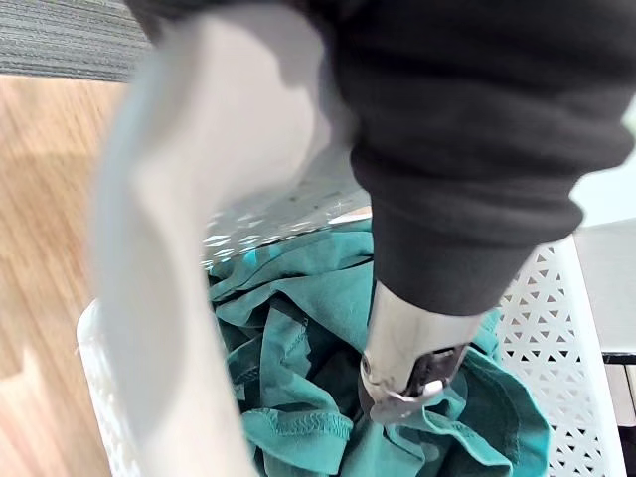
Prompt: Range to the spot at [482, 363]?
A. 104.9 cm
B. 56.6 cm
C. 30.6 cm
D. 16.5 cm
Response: D

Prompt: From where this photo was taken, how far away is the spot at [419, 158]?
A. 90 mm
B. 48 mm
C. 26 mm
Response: B

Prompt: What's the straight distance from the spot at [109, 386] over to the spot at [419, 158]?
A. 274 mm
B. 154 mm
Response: B

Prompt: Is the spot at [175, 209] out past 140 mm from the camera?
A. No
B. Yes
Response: A

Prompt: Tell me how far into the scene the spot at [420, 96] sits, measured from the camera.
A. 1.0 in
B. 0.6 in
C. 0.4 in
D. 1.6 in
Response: D

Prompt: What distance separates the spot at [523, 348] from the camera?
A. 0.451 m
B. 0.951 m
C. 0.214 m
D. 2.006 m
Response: C

